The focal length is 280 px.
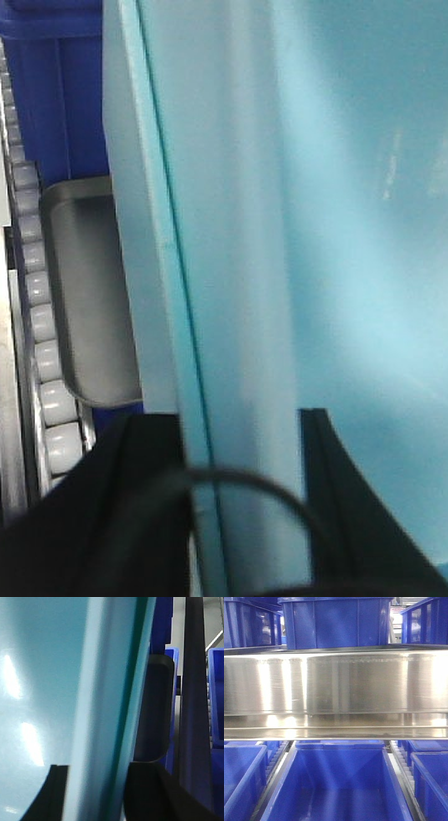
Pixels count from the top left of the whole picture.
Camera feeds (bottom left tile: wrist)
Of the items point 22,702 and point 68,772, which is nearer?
point 68,772

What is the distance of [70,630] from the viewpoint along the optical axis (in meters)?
0.17

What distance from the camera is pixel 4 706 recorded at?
0.18 meters

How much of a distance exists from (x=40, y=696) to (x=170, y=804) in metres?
0.12

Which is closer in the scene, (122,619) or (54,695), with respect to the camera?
(122,619)

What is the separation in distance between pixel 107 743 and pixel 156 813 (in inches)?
1.05

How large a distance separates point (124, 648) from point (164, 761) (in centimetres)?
29.9

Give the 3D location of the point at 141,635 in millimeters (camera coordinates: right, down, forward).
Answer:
(11, -28, 110)

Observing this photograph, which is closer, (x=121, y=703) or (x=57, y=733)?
(x=121, y=703)

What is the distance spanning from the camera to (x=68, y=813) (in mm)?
76

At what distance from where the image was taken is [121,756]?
103mm

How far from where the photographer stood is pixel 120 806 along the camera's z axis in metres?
0.10

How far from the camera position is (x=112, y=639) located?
8.8 cm

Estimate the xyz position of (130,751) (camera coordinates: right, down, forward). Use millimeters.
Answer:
(7, 16, 107)

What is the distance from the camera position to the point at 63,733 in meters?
0.17

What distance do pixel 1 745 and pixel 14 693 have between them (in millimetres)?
34

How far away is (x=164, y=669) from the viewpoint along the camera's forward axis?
0.48 metres
